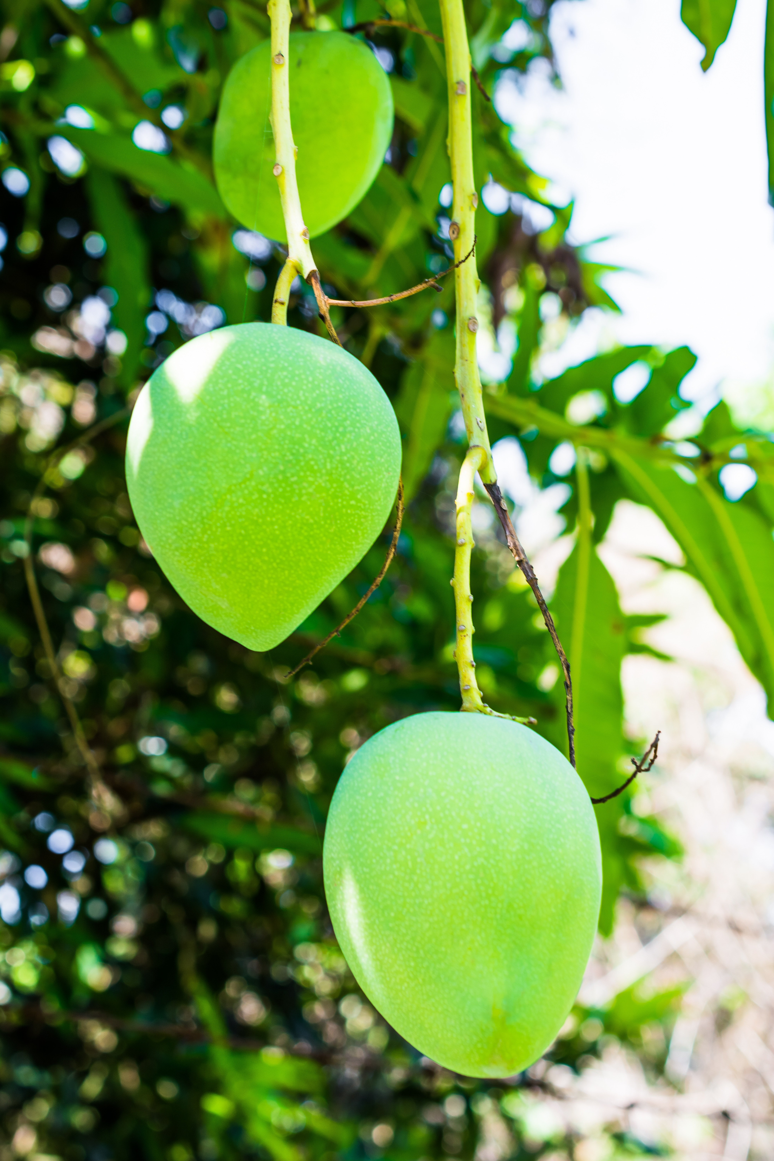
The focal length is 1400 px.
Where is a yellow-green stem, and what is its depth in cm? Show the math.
Position in the image: (463, 582)
Opposite edges: (465, 709), (472, 447)
Apparent size = sqrt((472 - 465)^2 + (709 - 447)^2) = 262 px
Physical size: about 8.1 cm
Distance = focal length * physical size / apparent size = 1400 * 8.1 / 262 = 43.3 cm
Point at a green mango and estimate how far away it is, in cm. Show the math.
Position in the image: (465, 886)
Opposite edges: (437, 712), (493, 1074)
Apparent size = sqrt((493 - 437)^2 + (1074 - 712)^2) = 366 px
Physical size: about 10.9 cm
Distance = focal length * physical size / apparent size = 1400 * 10.9 / 366 = 41.7 cm
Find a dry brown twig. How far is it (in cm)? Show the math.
Position in the image: (540, 605)
Opposite edges: (496, 484), (574, 763)
Apparent size = sqrt((574 - 496)^2 + (763 - 484)^2) = 290 px
Physical size: about 8.8 cm
Distance = focal length * physical size / apparent size = 1400 * 8.8 / 290 = 42.5 cm
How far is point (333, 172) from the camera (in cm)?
58.3
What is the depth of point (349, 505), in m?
0.423
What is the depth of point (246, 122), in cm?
59.5
